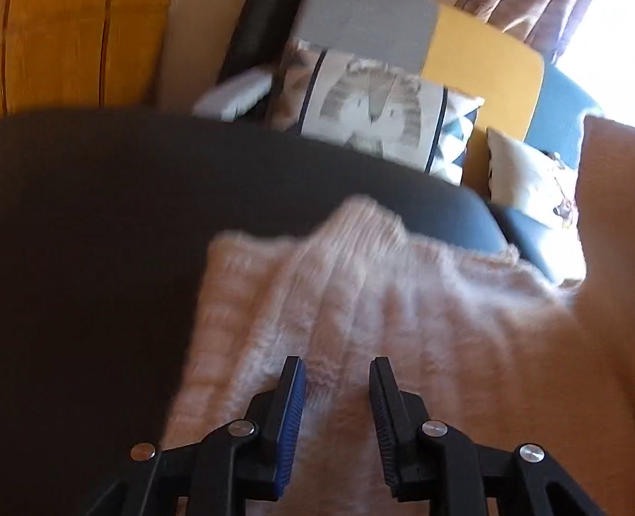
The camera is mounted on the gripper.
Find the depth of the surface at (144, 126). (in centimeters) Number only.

32.4

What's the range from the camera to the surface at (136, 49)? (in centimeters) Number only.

82.2

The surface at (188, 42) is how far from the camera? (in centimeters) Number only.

98.6

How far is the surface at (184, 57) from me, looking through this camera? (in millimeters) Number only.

1021

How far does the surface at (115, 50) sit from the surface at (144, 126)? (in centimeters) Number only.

75.9

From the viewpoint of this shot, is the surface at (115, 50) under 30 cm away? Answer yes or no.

No.

